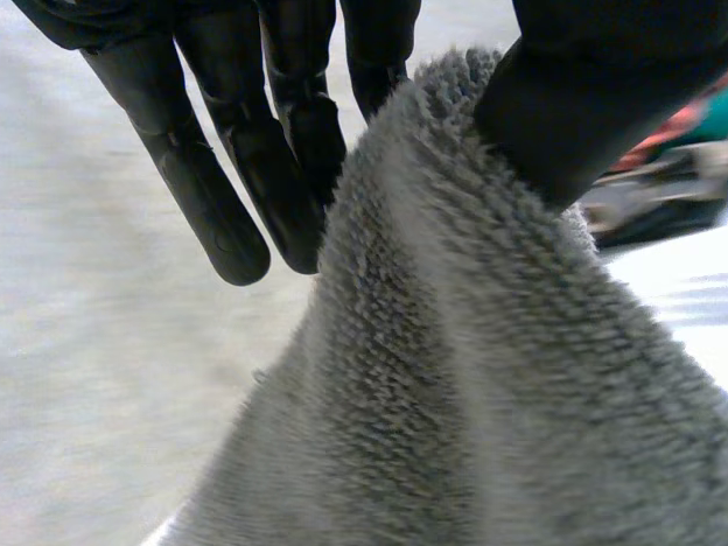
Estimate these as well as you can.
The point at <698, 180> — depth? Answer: 19.3 in from the camera.
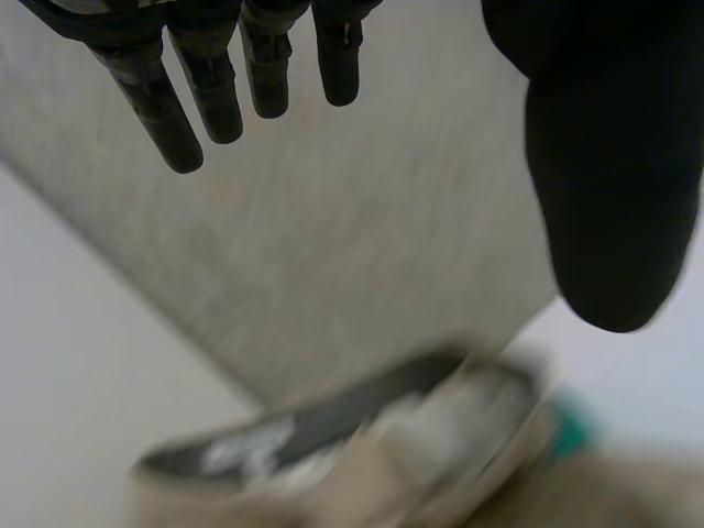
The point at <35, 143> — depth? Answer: 21.0 in from the camera.
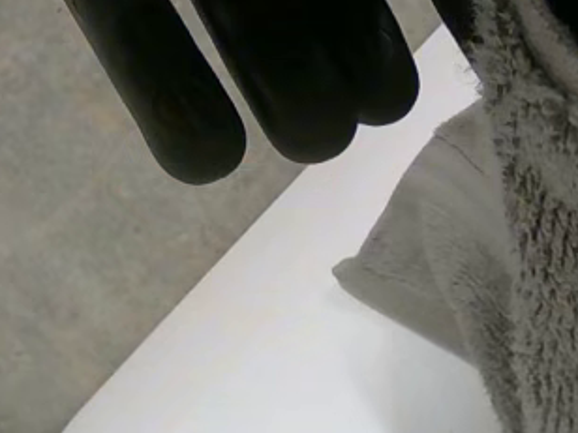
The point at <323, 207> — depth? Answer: 21.1 in from the camera.
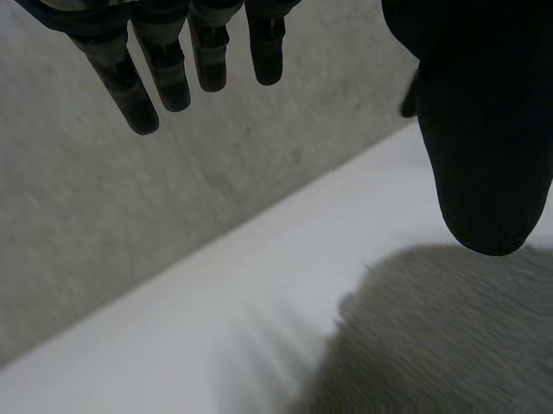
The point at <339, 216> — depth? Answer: 20.6 in from the camera.
